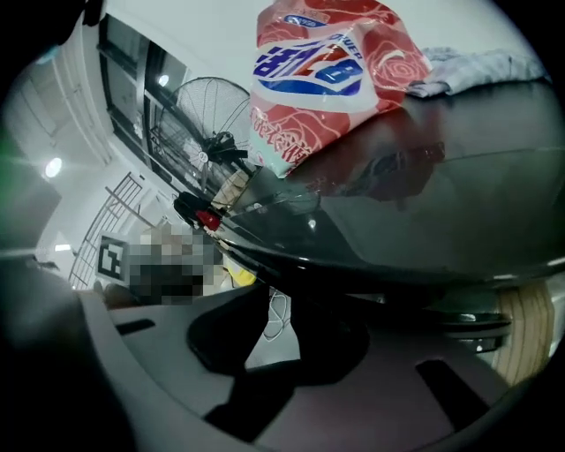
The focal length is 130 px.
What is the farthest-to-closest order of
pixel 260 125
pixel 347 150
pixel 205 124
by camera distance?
pixel 205 124 > pixel 260 125 > pixel 347 150

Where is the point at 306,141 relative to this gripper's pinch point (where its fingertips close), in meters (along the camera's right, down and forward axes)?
(0.031, -0.131, 0.012)

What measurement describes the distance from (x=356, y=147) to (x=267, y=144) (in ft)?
0.309

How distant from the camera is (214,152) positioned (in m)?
0.634

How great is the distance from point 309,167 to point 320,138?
36 millimetres

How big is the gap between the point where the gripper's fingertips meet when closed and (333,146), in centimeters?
14.6

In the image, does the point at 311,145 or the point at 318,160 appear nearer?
the point at 311,145

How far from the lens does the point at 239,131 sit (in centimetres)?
60.8

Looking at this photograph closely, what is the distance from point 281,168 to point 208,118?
75.0 centimetres

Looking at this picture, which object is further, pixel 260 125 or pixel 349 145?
pixel 260 125

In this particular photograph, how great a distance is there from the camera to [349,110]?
94 millimetres

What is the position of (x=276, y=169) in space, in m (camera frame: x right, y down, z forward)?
(-0.006, -0.062, 0.152)

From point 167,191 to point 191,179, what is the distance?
4.626 ft

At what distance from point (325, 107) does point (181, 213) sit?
3438 mm

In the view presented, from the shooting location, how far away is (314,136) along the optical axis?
0.113m

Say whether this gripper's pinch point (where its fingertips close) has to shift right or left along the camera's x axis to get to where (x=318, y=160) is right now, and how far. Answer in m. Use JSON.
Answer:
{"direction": "right", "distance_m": 0.048}

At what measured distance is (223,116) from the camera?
21.40 inches

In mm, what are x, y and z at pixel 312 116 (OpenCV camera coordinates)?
(28, -96, 103)

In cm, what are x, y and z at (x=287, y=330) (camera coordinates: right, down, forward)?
(4.2, 81.6, 82.8)

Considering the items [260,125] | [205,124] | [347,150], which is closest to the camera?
[347,150]

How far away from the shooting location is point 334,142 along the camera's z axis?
4.81 inches

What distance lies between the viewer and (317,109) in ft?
0.320

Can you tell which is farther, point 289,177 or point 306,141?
point 289,177

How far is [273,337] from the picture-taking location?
851 mm

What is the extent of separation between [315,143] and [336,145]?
0.025 meters

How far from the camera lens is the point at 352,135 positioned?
11.3cm
